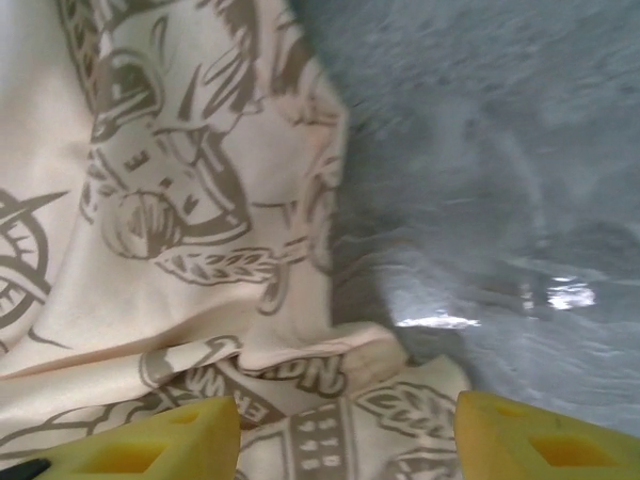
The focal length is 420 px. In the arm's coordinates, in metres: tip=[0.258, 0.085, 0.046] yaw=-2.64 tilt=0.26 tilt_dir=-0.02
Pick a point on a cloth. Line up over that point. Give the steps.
Cloth: pixel (174, 138)
Going straight down, the gripper lands at: (368, 349)
Gap right in the picture ≈ -0.053 m
Gap up in the picture ≈ 0.060 m
Picture right, in the arm's axes = (cos(yaw), sin(yaw)) = (cos(-2.64), sin(-2.64)) = (-0.877, -0.481)
Picture up, in the arm's axes = (-sin(yaw), cos(yaw)) = (0.481, -0.877)
Move = gap right × picture right + gap up × picture up = -0.053 × (-0.877, -0.481) + 0.060 × (0.481, -0.877) = (0.075, -0.027) m
Goal = tip + move = (0.258, 0.085) + (0.075, -0.027) = (0.333, 0.058) m
Distance to move = √(0.075² + (-0.027)²) = 0.080 m
Lined up before the move (within 0.02 m)? 0.080 ≥ 0.02, so no
